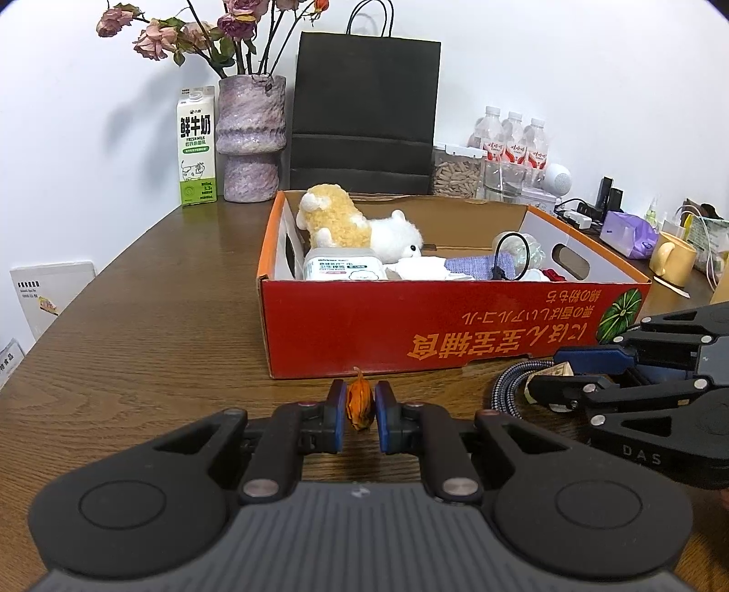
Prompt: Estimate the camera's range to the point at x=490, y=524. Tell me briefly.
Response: 4.8 cm from the camera.

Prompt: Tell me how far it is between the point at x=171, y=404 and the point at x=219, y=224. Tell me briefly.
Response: Somewhere around 36.1 cm.

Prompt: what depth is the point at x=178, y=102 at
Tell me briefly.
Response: Approximately 48.3 cm.

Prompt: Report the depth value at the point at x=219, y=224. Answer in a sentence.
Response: The depth is 47.8 cm.

